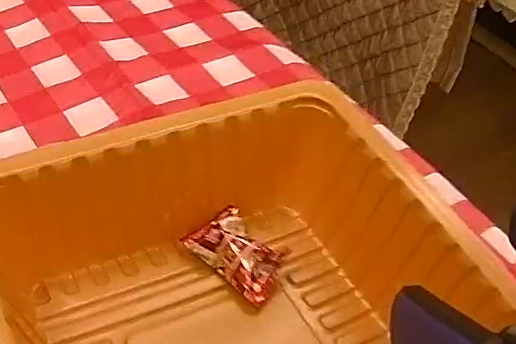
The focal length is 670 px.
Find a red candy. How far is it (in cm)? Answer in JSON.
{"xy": [233, 255], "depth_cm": 33.8}
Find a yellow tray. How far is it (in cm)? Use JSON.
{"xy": [120, 163], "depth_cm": 32.3}
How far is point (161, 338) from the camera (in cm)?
31.3
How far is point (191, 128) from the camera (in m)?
0.335
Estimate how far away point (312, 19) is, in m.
1.003
